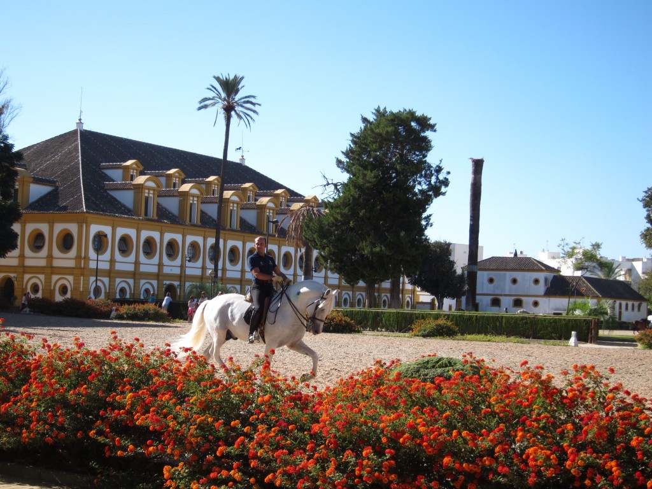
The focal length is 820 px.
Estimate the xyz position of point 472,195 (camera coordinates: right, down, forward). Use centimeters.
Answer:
(764, -257, 4269)

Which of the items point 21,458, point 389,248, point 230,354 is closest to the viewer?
point 21,458

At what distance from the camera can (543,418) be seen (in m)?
6.72

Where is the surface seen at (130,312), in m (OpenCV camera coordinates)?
(-9.57, 3.31, 40.09)

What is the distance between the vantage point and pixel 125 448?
7.86m

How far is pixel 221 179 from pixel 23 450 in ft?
154

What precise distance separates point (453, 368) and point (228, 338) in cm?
538

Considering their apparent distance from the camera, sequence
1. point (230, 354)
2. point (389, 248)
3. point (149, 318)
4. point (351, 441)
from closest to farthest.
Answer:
point (351, 441)
point (230, 354)
point (149, 318)
point (389, 248)

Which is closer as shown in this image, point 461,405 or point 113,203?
point 461,405

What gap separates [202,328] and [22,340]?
490 centimetres

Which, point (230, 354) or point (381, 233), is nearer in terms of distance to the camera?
point (230, 354)

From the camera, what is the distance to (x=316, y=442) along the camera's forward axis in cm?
712

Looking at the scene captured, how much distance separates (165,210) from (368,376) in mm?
53271

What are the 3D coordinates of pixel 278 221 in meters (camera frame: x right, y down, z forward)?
(-4.08, -1.94, 70.50)

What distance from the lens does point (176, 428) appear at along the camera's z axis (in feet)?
24.4

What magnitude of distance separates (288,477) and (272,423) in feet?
2.49

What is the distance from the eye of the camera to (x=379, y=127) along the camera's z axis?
50781 millimetres

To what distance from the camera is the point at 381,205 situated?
50438 millimetres

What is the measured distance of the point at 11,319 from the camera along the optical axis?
110ft

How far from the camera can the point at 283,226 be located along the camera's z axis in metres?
72.6

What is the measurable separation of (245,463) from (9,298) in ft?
165

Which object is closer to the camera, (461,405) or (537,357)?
(461,405)

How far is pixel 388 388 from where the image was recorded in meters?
7.88
